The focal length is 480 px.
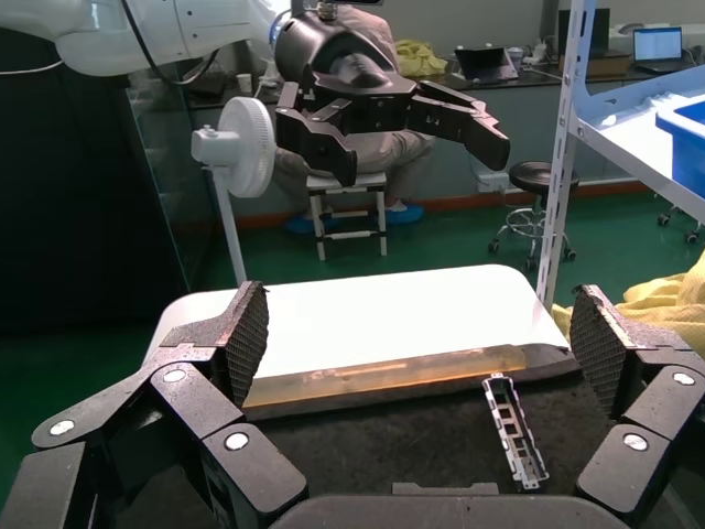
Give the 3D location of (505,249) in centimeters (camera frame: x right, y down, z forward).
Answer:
(78.3, -7.6, 240.8)

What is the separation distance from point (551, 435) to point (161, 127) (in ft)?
5.92

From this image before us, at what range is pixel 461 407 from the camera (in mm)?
529

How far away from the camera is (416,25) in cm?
269.9

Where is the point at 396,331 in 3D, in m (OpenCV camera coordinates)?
(0.061, 0.092, 0.663)

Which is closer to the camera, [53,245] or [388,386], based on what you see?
[388,386]

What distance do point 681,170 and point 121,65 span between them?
57.7 cm

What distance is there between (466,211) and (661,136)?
7.558 ft

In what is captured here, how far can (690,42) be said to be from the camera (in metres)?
2.62

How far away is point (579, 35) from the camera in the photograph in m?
0.57

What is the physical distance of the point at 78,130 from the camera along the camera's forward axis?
1584 millimetres

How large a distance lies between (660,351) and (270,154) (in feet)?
5.40

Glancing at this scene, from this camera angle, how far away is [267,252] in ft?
8.29

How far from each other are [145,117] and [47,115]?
28.3 centimetres

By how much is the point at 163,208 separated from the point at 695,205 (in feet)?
5.63

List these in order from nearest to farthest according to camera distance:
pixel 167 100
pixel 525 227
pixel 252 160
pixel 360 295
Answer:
pixel 360 295 → pixel 252 160 → pixel 167 100 → pixel 525 227

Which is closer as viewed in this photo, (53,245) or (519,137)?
(53,245)

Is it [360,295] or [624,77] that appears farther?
[624,77]

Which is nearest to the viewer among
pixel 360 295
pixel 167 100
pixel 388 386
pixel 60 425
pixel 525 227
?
pixel 60 425

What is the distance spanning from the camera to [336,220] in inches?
99.37

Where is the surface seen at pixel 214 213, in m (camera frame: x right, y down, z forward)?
(-0.714, -0.266, 2.574)

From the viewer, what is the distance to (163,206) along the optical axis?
1.80m

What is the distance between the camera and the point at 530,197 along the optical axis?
281.4 cm
